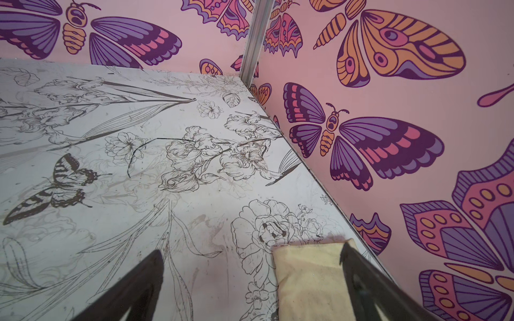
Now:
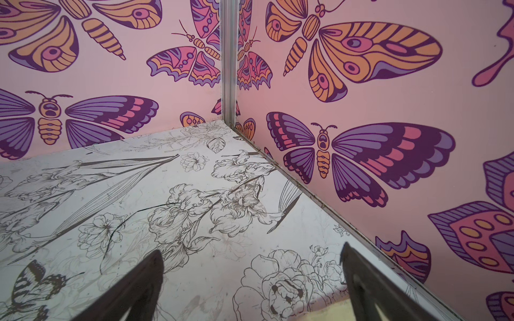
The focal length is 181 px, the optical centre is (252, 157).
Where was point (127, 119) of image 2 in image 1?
[149, 49]
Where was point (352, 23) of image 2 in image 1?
[396, 14]
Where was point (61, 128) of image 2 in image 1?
[85, 40]
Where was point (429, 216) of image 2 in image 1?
[400, 205]
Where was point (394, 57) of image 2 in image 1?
[422, 60]
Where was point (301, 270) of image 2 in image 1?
[288, 219]
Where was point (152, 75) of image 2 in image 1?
[182, 9]
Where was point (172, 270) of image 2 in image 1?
[185, 192]
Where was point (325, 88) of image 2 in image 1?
[350, 72]
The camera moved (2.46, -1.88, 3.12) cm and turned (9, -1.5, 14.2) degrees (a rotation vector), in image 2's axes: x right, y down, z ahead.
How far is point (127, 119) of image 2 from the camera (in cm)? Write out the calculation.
Match in image 1: (149, 49)
Lens distortion: small, but non-square pixels can throw off triangulation
Depth ≈ 44.3 cm
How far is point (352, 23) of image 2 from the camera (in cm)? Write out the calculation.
Match in image 1: (396, 14)
Lens distortion: small, but non-square pixels can throw off triangulation
Depth ≈ 25.0 cm
